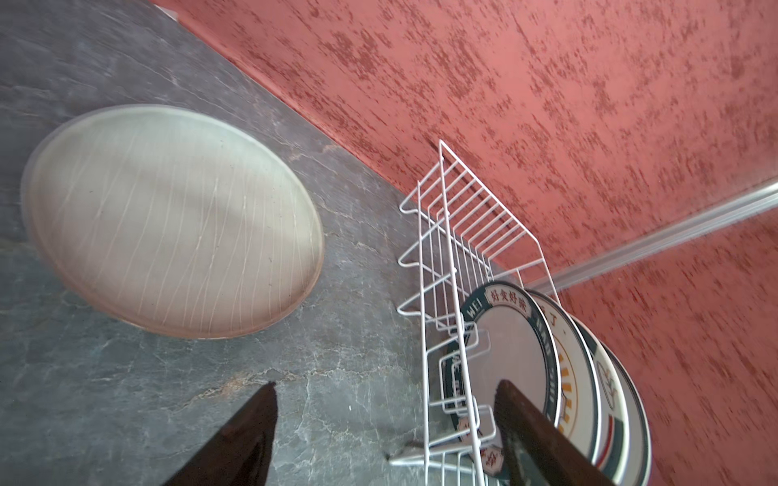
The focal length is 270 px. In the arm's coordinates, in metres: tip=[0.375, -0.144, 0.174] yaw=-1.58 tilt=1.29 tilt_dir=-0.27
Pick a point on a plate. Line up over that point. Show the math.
Plate: at (174, 225)
Spot straight below the gripper: (223, 445)
Offset right in the picture ≈ -0.090 m
Offset up in the picture ≈ 0.129 m
Picture right, in the arm's axes = (cos(yaw), sin(yaw)) = (cos(-1.58), sin(-1.58)) = (-0.009, -1.000)
Picture up, in the arm's axes = (-sin(yaw), cos(yaw)) = (1.000, -0.009)
Move = offset right · picture right + offset up · picture up = -0.090 · (-0.009, -1.000) + 0.129 · (1.000, -0.009) = (0.130, 0.089) m
Goal = tip + move = (0.375, -0.144) + (0.130, 0.089) = (0.505, -0.055) m
Length of the move = √(0.130² + 0.089²) = 0.158 m
Lined up already (within 0.02 m)? 0.158 ≥ 0.02, so no
